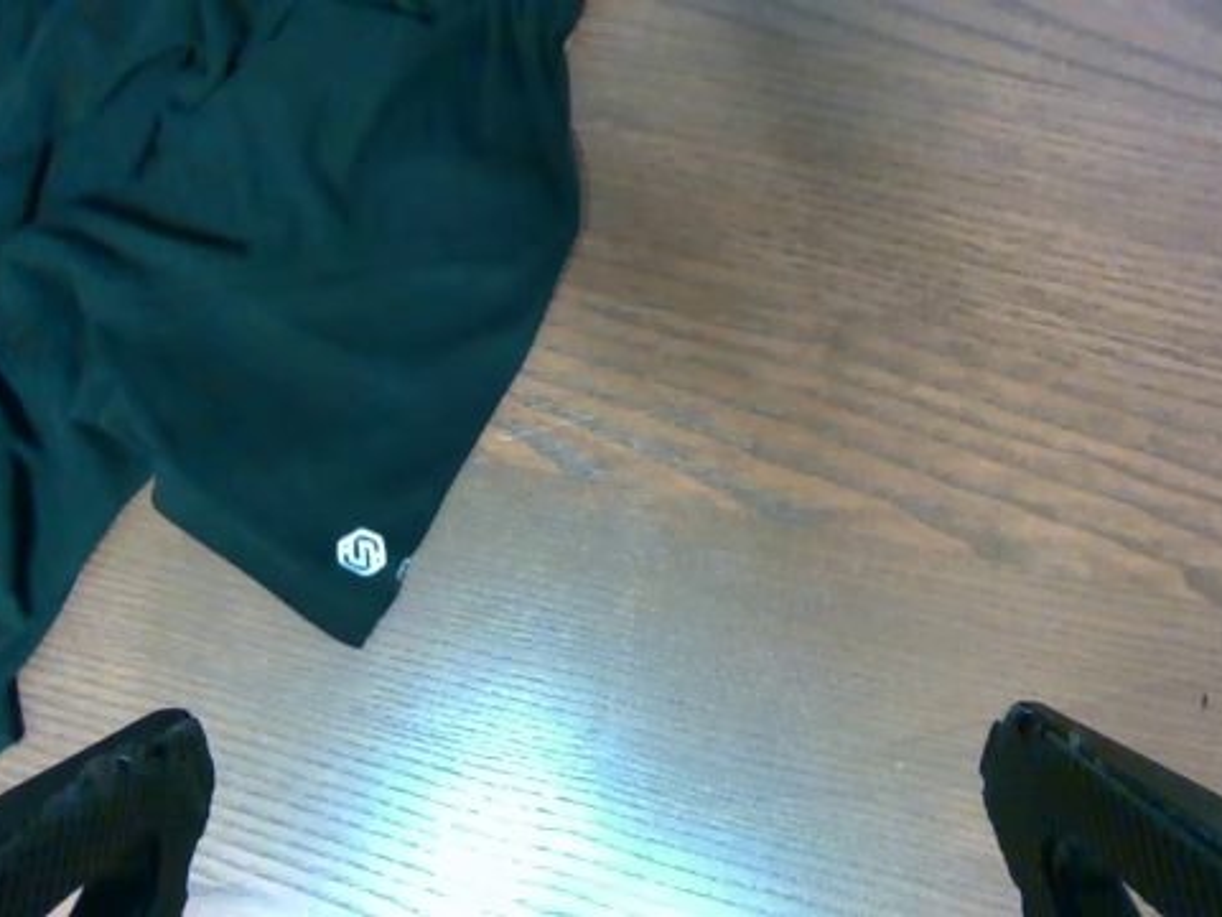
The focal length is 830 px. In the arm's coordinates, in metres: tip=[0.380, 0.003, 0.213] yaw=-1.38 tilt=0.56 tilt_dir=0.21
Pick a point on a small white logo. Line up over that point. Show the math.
Small white logo: pixel (365, 551)
Spot straight below the gripper: (603, 606)
Offset right in the picture ≈ -0.090 m
Offset up in the picture ≈ 0.020 m
Picture right, in the arm's axes = (cos(yaw), sin(yaw)) = (cos(-1.38), sin(-1.38)) = (0.190, -0.982)
Picture up, in the arm's axes = (-sin(yaw), cos(yaw)) = (0.982, 0.190)
Move = offset right * picture right + offset up * picture up = -0.090 * (0.190, -0.982) + 0.020 * (0.982, 0.190) = (0.003, 0.092) m
Goal = tip + move = (0.380, 0.003) + (0.003, 0.092) = (0.383, 0.095) m
Length of the move = sqrt(0.003^2 + 0.092^2) = 0.092 m
Already lined up (within 0.02 m)? 0.092 >= 0.02, so no
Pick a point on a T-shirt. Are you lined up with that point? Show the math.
T-shirt: pixel (176, 225)
Spot straight below the gripper: (603, 606)
Offset right in the picture ≈ -0.167 m
Offset up in the picture ≈ 0.146 m
Picture right, in the arm's axes = (cos(yaw), sin(yaw)) = (cos(-1.38), sin(-1.38)) = (0.190, -0.982)
Picture up, in the arm's axes = (-sin(yaw), cos(yaw)) = (0.982, 0.190)
Move = offset right * picture right + offset up * picture up = -0.167 * (0.190, -0.982) + 0.146 * (0.982, 0.190) = (0.112, 0.192) m
Goal = tip + move = (0.380, 0.003) + (0.112, 0.192) = (0.492, 0.195) m
Length of the move = sqrt(0.112^2 + 0.192^2) = 0.222 m
Lined up (within 0.02 m)? 0.222 >= 0.02, so no
